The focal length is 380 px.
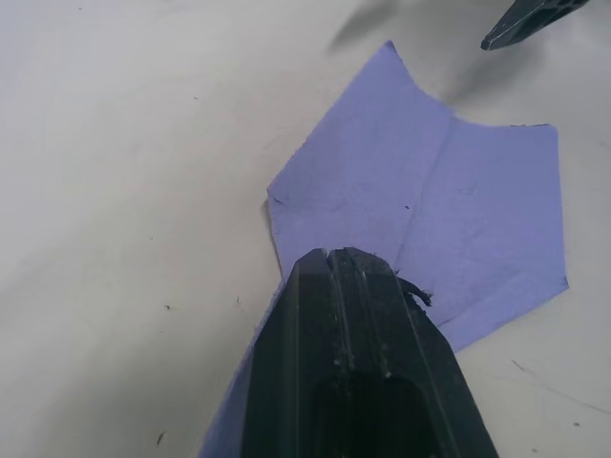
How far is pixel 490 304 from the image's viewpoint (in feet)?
0.31

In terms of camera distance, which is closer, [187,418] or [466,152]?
[187,418]

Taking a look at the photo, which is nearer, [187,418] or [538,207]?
[187,418]

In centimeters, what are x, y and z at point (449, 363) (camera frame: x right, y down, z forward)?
(2.4, 2.2, 6.2)

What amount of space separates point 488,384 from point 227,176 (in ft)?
0.30

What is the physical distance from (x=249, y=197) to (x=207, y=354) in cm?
4.6

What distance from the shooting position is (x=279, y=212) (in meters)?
0.11

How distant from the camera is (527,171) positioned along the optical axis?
0.12m

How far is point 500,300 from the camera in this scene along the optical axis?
0.316 ft

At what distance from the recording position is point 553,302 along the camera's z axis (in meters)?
0.10

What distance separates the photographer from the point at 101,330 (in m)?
0.09

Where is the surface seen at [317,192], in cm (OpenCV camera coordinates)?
(0.3, -1.0, 11.0)

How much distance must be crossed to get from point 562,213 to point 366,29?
105mm

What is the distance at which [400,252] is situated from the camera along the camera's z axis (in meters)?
0.10

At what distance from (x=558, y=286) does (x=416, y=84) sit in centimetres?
8.1

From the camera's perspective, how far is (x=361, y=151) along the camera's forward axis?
4.61 inches

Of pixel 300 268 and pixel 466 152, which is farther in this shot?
pixel 466 152

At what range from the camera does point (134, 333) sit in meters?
0.09

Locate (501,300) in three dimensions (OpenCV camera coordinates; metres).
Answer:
(0.051, 0.019, 0.096)

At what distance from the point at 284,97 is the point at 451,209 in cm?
6.9

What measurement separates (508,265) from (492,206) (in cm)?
2.0
